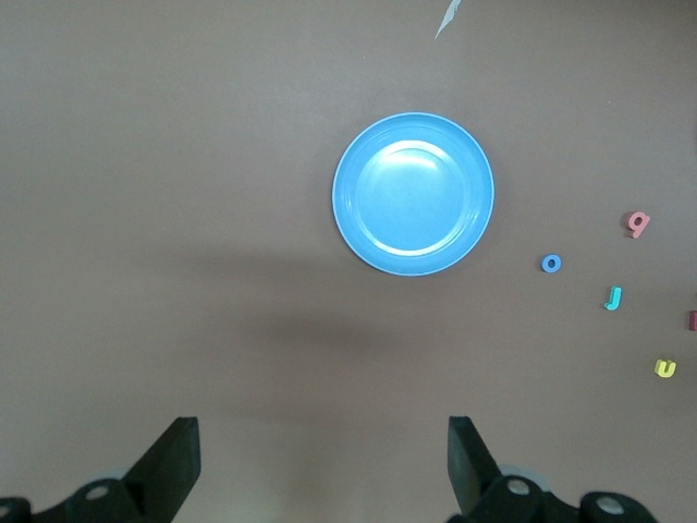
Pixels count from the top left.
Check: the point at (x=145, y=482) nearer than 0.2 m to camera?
Yes
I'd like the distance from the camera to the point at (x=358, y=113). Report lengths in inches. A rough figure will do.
20 in
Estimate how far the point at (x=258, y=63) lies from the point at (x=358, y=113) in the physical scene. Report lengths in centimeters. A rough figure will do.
13 cm
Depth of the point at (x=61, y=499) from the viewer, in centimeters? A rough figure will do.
60 cm
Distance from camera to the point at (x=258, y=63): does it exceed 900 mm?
No
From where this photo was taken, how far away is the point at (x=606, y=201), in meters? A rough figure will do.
0.55 m
